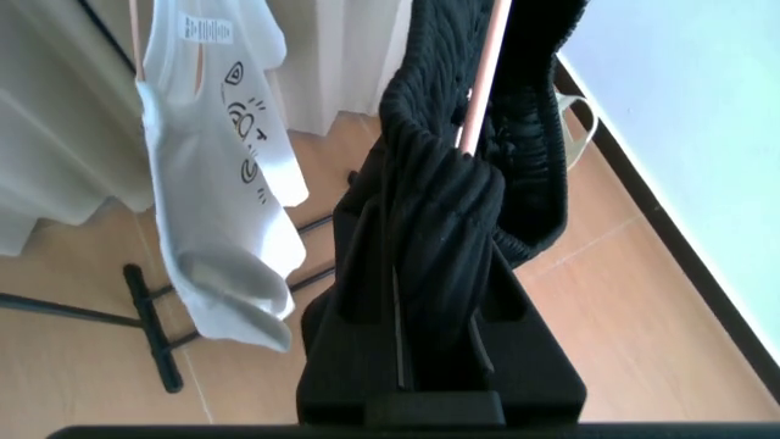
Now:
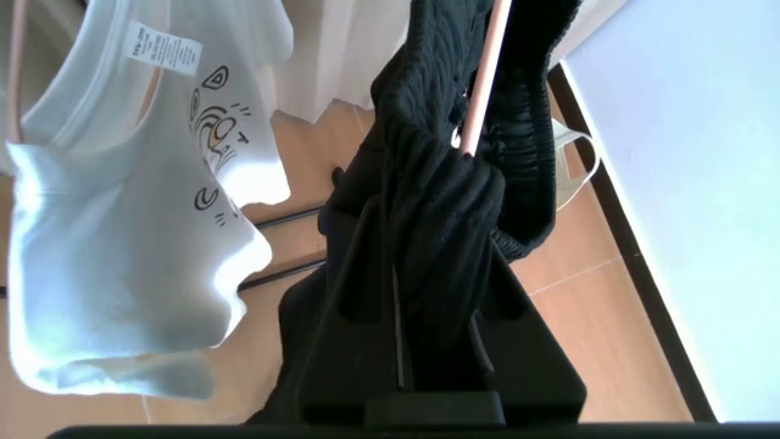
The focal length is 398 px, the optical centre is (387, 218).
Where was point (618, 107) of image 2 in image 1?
[610, 70]
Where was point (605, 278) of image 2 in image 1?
[629, 237]
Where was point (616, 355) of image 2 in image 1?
[655, 311]
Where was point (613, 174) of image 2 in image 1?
[615, 132]
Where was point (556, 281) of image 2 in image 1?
[581, 247]
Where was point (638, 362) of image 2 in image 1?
[679, 315]
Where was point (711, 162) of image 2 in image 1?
[710, 102]
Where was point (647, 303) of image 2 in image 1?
[677, 254]
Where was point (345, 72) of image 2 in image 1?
[345, 81]
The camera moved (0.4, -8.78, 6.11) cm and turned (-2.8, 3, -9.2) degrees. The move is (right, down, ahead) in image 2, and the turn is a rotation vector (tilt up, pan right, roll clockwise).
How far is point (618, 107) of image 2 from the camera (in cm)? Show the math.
Same point in image 1: (610, 70)
Lens distortion: small
With the camera's turn undone = (610, 70) rotated by (2.8, -3, 9.2) degrees = (609, 88)
Parallax in y = 88 - 107 = -19 px
Pixels from centre = 88 - 218 = -130 px
Depth = (focal length × move down - pixels from centre × move ahead) / parallax = (398 × (-8.78) - (-130) × 6.11) / (-19) = (-3494.44 - (-794.3)) / (-19) = -2700.14 / (-19) = 142.1 cm
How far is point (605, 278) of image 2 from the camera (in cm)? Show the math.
Same point in image 1: (629, 237)
Lens distortion: small
With the camera's turn undone = (629, 237) rotated by (2.8, -3, 9.2) degrees = (596, 253)
Parallax in y = 253 - 278 = -25 px
Pixels from centre = 253 - 218 = 35 px
Depth = (focal length × move down - pixels from centre × move ahead) / parallax = (398 × (-8.78) - 35 × 6.11) / (-25) = (-3494.44 - 213.85) / (-25) = -3708.29 / (-25) = 148.3 cm
